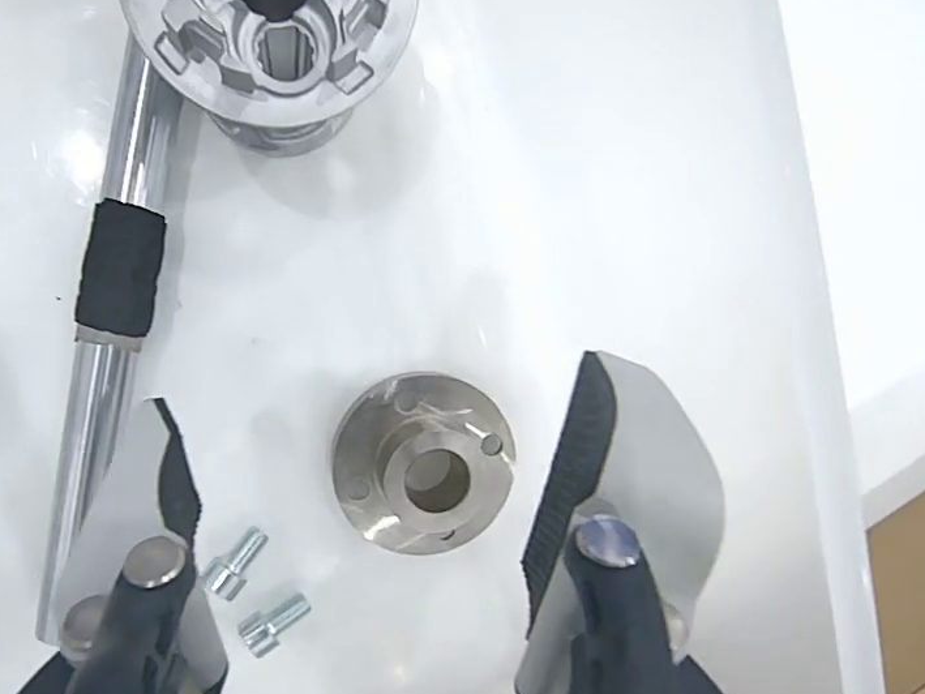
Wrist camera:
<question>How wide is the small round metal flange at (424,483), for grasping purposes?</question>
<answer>5.6cm</answer>
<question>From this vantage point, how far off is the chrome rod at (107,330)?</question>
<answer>Roughly 16.6cm.</answer>
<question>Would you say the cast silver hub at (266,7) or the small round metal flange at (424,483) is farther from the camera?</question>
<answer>The small round metal flange is further.</answer>
